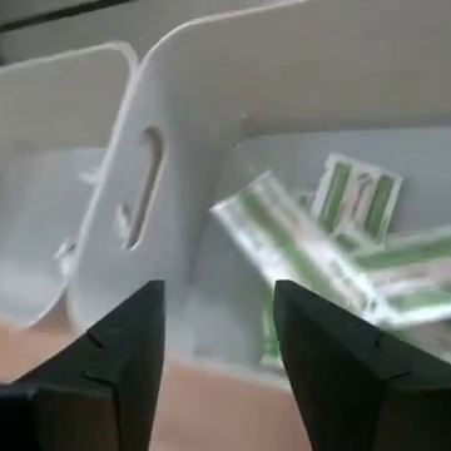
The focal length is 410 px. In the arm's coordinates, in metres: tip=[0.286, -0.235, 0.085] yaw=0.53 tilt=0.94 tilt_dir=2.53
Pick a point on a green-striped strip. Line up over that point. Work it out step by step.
Green-striped strip: at (445, 248)
Going straight down, the gripper lands at: (310, 346)
Gap right in the picture: about 0.061 m
Gap up in the picture: about 0.034 m
Picture right, in the arm's axes = (cos(yaw), sin(yaw)) = (cos(0.53), sin(0.53)) = (0.863, 0.506)
Picture up, in the arm's axes = (-sin(yaw), cos(yaw)) = (-0.506, 0.863)
Move = gap right * picture right + gap up * picture up = 0.061 * (0.863, 0.506) + 0.034 * (-0.506, 0.863) = (0.035, 0.060) m
New position = tip + move = (0.286, -0.235) + (0.035, 0.060) = (0.321, -0.175) m
Length of the move = sqrt(0.035^2 + 0.060^2) = 0.069 m
Already lined up (within 0.02 m)? 0.069 >= 0.02, so no
